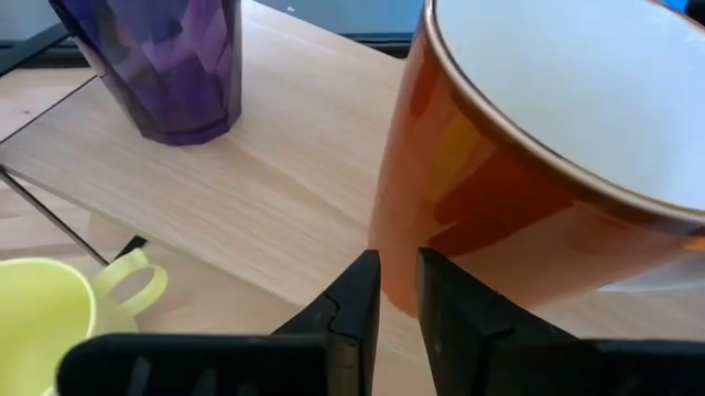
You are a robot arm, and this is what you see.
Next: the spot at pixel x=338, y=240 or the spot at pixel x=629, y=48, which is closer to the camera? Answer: The spot at pixel x=629, y=48, I think.
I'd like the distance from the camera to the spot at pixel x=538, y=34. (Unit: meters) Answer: Somewhere near 0.092 metres.
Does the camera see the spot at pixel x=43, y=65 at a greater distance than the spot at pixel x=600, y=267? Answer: Yes.
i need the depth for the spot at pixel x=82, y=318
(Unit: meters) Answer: About 0.231 metres.
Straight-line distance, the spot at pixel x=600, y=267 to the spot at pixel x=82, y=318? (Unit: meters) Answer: Looks like 0.286 metres.
